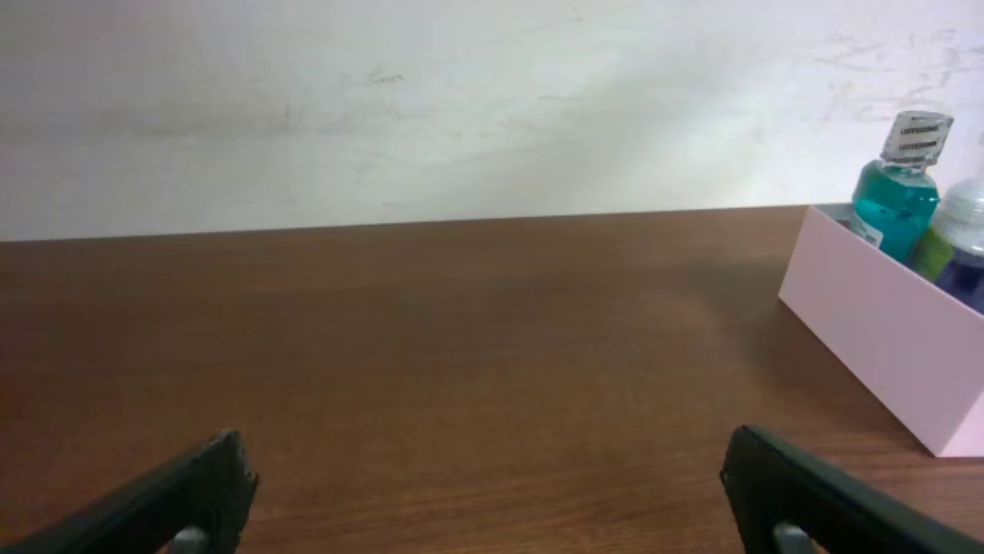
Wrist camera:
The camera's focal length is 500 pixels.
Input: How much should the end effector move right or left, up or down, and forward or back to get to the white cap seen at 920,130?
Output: Right 296 mm, up 14 mm, forward 283 mm
